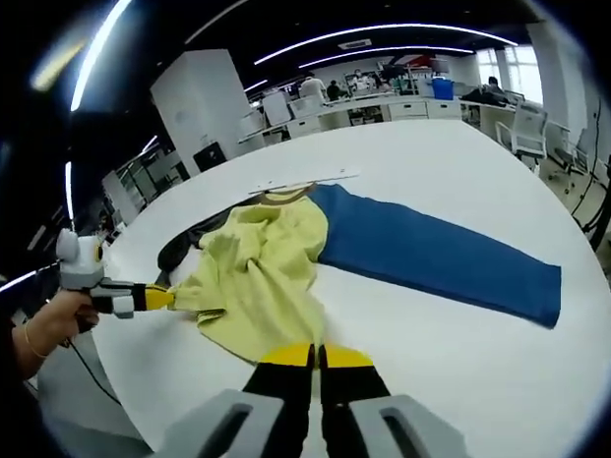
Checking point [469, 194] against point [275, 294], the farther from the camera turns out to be point [469, 194].
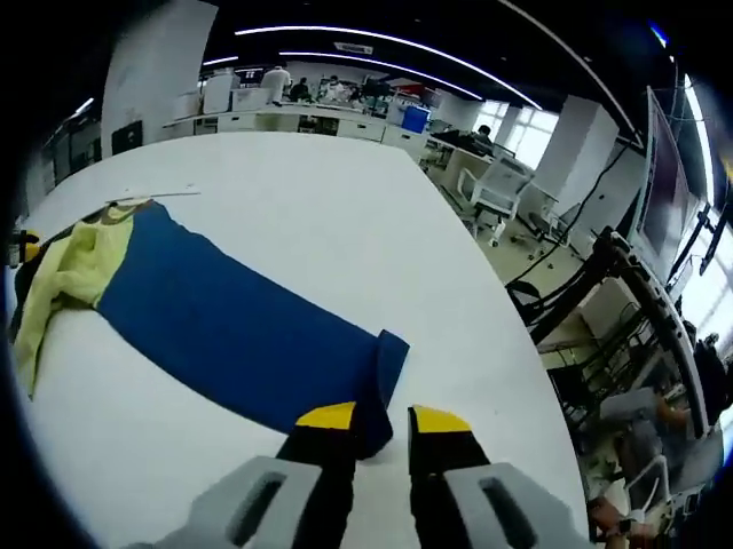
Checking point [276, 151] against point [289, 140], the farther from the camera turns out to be point [289, 140].
